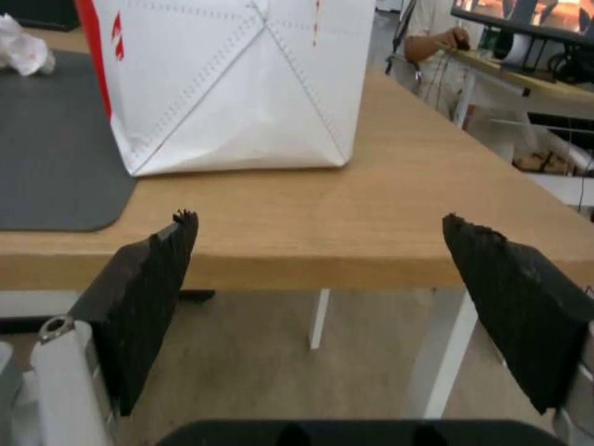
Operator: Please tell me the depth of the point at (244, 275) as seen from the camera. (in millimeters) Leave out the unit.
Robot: 200
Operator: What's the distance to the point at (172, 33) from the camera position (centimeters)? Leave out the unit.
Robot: 21.8
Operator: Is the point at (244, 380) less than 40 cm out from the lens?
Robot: No.
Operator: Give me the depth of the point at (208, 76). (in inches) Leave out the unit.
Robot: 9.0
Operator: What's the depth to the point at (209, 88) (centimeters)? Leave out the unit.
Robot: 23.1
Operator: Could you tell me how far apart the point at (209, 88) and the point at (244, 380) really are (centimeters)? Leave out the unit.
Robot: 93.4
